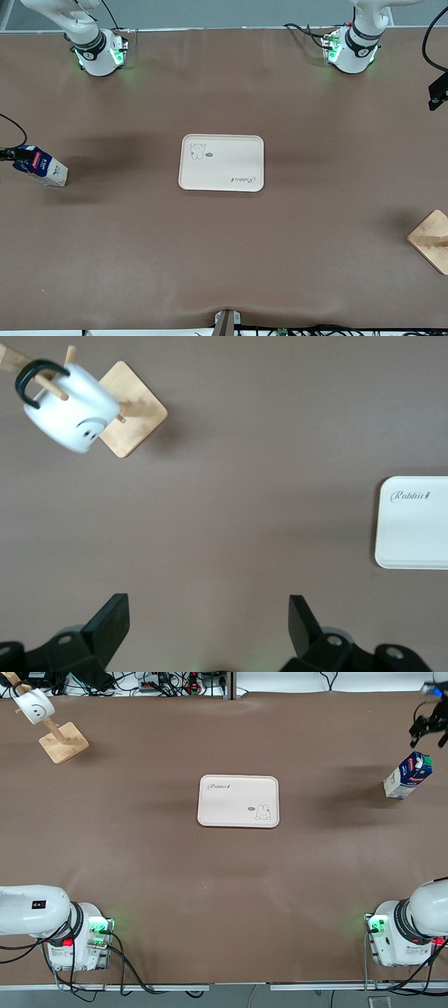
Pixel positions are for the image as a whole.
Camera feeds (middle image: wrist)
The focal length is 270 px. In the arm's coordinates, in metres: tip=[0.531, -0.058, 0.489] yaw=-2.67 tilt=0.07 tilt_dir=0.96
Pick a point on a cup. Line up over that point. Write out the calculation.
Cup: pixel (73, 405)
Where the gripper would land: (234, 508)
Offset right in the image ≈ -0.197 m
Offset up in the image ≈ 0.176 m
Image right, in the arm's axes = (cos(yaw), sin(yaw)) = (cos(-2.67), sin(-2.67)) = (-0.891, -0.454)
Image up, in the arm's axes = (-sin(yaw), cos(yaw)) = (0.454, -0.891)
Move = offset right * image right + offset up * image up = -0.197 * (-0.891, -0.454) + 0.176 * (0.454, -0.891) = (0.255, -0.067) m
Goal = tip + move = (0.531, -0.058) + (0.255, -0.067) = (0.786, -0.125) m
Length of the move = sqrt(0.255^2 + (-0.067)^2) = 0.264 m
Lined up before moving (within 0.02 m)? 0.264 >= 0.02, so no
